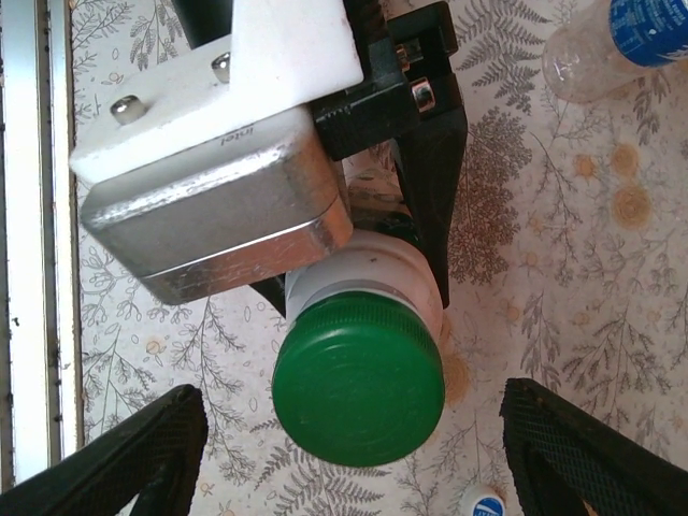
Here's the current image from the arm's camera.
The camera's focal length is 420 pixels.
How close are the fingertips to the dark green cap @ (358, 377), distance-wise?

About 9 millimeters straight-line.

